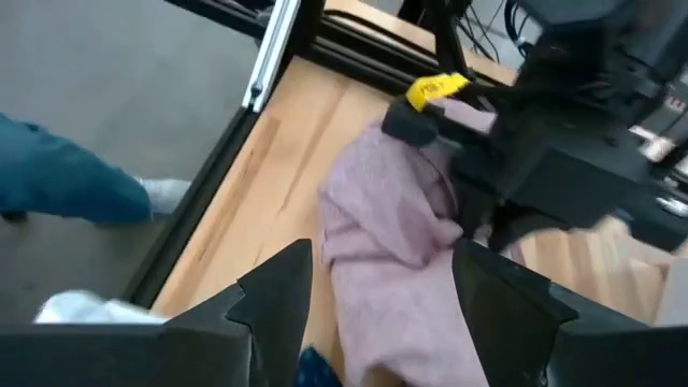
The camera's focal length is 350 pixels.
<question>Q: lateral offset of the pink garment at (392, 237) from the end effector's fingertips. Measure in inches.</question>
<answer>0.8 inches right</answer>
<question>How much does the wrist need to advance for the fingertips to be even with the pink garment at (392, 237) in inches?</question>
<answer>about 4.6 inches</answer>
